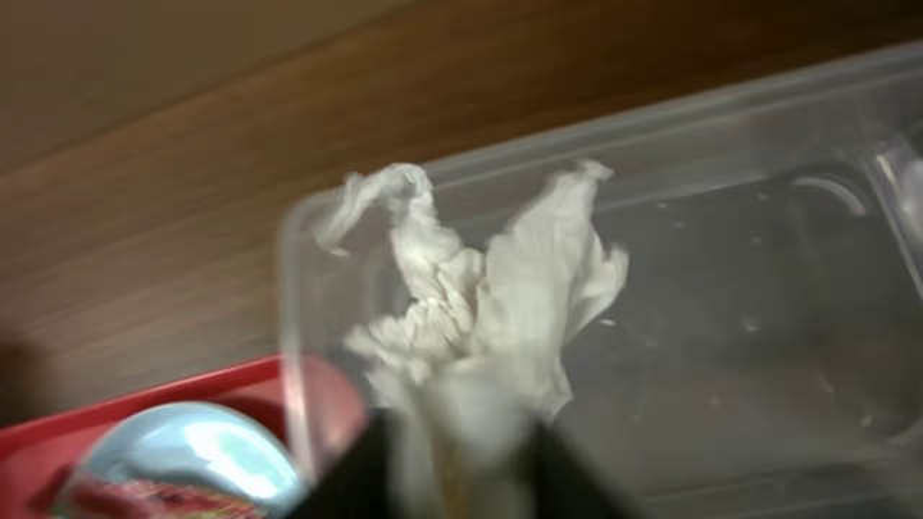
Operator: Side of the red tray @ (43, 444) with respect to the end effector: left or right?
Robot: Left.
Operator: remaining gripper advance to the red tray? (Unit: meters)
Robot: 0.165 m.
Operator: To point directly at the red tray, which way does the arm need to shift in the wrist camera view, upward or downward?
Robot: Down.
